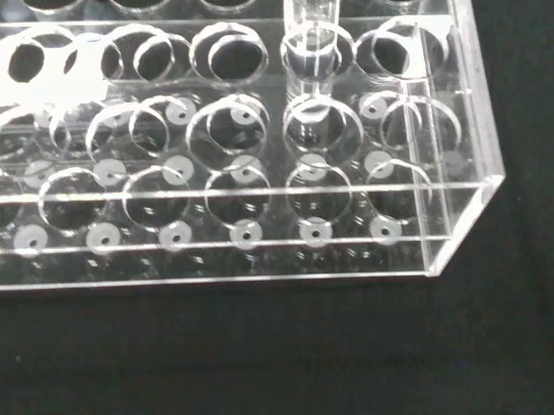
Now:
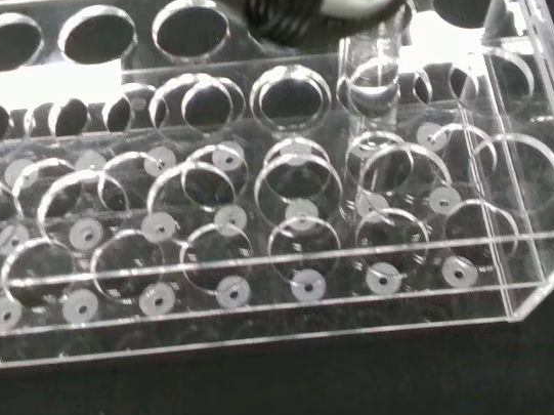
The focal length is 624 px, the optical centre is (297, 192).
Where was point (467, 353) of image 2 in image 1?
[388, 304]
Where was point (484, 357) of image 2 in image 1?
[402, 308]
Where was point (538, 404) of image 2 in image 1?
[445, 348]
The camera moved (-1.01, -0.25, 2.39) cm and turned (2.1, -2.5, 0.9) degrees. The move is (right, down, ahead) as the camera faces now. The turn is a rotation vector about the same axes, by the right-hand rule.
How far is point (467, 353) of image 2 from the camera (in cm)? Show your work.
Match in image 1: (388, 304)
Lens distortion: small
Corrected for the turn = (388, 304) rotated by (-2.1, 2.5, -0.9) degrees = (419, 327)
Parallax in x = 419 - 467 = -48 px
Pixels from centre = 419 - 297 = 122 px
Depth = (focal length * move right - pixels from centre * move ahead) / parallax = (624 * (-1.01) - 122 * 2.39) / (-48) = (-630.24 - 291.58) / (-48) = -921.82 / (-48) = 19.2 cm
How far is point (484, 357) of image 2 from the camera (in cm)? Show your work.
Match in image 1: (402, 308)
Lens distortion: small
Corrected for the turn = (402, 308) rotated by (-2.1, 2.5, -0.9) degrees = (433, 331)
Parallax in x = 433 - 484 = -51 px
Pixels from centre = 433 - 297 = 136 px
Depth = (focal length * move right - pixels from centre * move ahead) / parallax = (624 * (-1.01) - 136 * 2.39) / (-51) = (-630.24 - 325.04) / (-51) = -955.28 / (-51) = 18.7 cm
